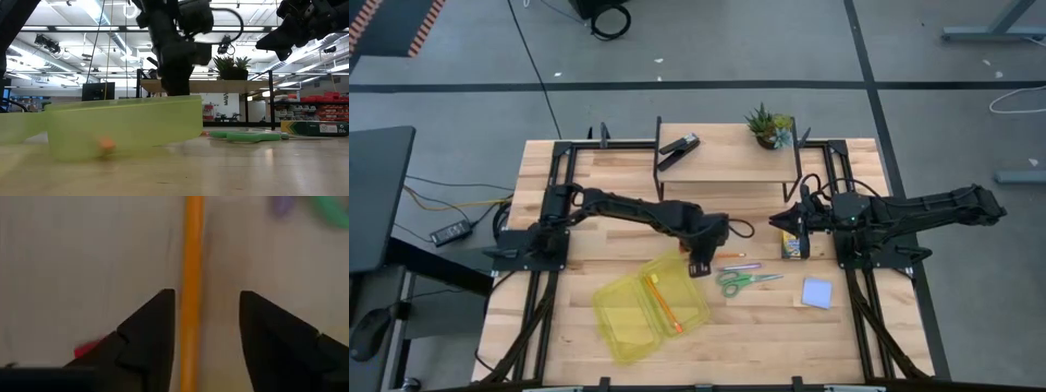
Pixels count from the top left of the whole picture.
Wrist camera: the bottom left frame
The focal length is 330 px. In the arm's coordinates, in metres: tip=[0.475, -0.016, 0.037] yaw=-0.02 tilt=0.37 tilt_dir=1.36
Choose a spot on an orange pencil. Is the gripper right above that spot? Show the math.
Orange pencil: pixel (194, 218)
Where the gripper would land: (198, 294)
Offset right in the picture ≈ -0.002 m
Offset up in the picture ≈ 0.036 m
Picture right, in the arm's axes = (cos(yaw), sin(yaw)) = (cos(-0.02), sin(-0.02)) = (1.000, -0.020)
Picture up, in the arm's axes = (-sin(yaw), cos(yaw)) = (0.020, 1.000)
Move = offset right × picture right + offset up × picture up = -0.002 × (1.000, -0.020) + 0.036 × (0.020, 1.000) = (-0.001, 0.036) m
New position = tip + move = (0.475, -0.016) + (-0.001, 0.036) = (0.474, 0.020) m
Distance to move = √((-0.001)² + 0.036²) = 0.036 m
Lined up (within 0.02 m)? 0.036 ≥ 0.02, so no
